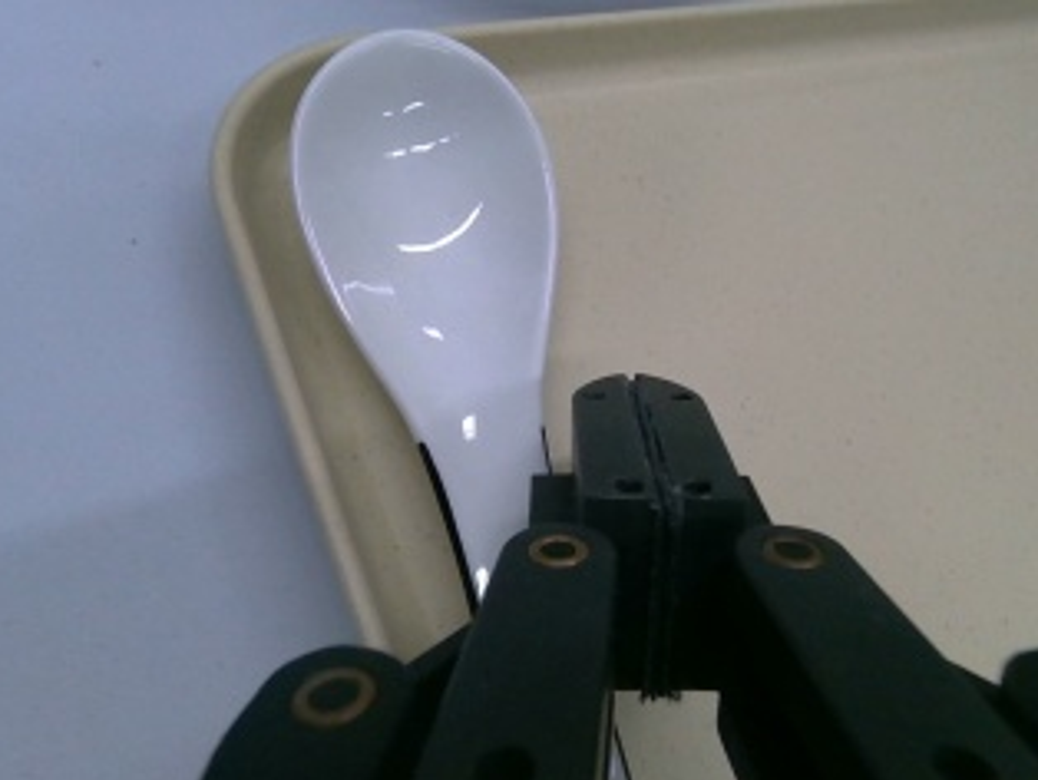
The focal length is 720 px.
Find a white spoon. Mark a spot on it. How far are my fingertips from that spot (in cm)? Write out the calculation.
Where the fingertips would meet: pixel (620, 438), depth ≈ 11.2 cm
White spoon: pixel (421, 163), depth ≈ 9.8 cm
Forward = object depth − fingertip depth = 9.8 − 11.2 = -1.4 cm
Right of the fingertips ≈ -2.9 cm
Down from the fingertips ≈ -3.8 cm
Total distance = √(forward² + right² + down²) = √((-1.4)² + (-2.9)² + (-3.8)²) = 5.0 cm
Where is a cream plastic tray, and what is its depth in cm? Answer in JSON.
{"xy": [907, 203], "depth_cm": 16.4}
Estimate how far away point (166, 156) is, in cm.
12.5
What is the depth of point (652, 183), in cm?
14.7
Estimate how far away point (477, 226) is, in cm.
9.9
